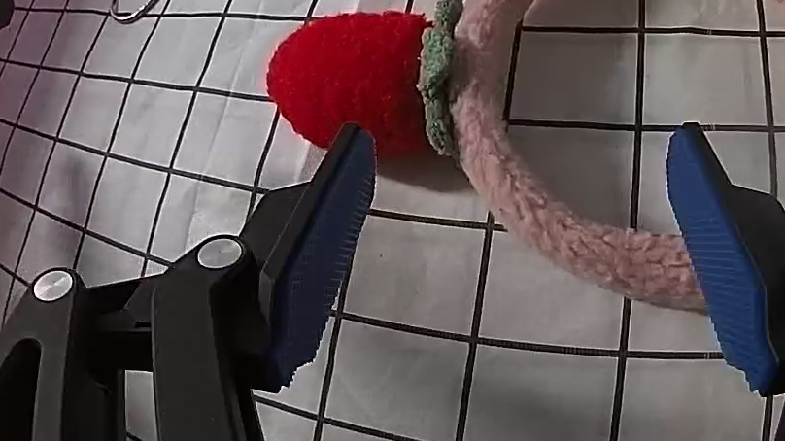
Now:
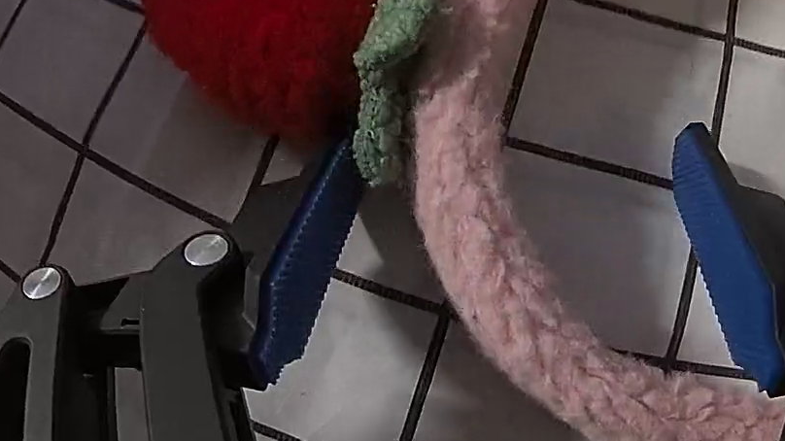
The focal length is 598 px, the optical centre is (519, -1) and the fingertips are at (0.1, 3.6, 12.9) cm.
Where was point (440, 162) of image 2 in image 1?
[466, 130]
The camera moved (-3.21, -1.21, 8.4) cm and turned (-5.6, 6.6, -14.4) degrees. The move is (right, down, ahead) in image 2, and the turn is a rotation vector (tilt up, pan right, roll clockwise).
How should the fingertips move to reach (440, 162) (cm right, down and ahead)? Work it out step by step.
In image 1: (466, 130)
Lens distortion: small
Corrected for the turn = (466, 130) rotated by (5.6, -6.6, 14.4) degrees = (374, 46)
Parallax in y = 46 - 162 = -116 px
Pixels from centre = 46 - (-1) = 47 px
Depth = (focal length * move down - pixels from centre * move ahead) / parallax = (598 * (-1.21) - 47 * 8.4) / (-116) = (-723.58 - 394.8) / (-116) = -1118.38 / (-116) = 9.6 cm
Right of the camera = (x - centre x) * depth / focal length = (440 - 519) * 9.6 / 598 = -1.3 cm
Down from the camera = (y - centre y) * depth / focal length = (162 - (-1)) * 9.6 / 598 = 2.6 cm
From the fingertips = (right, down, depth) - fingertips = (-1.3, 2.6, 9.6) - (0.1, 3.6, 12.9) = (-1.4, -1.0, -3.3) cm
Is that point where the fingertips would close? maybe
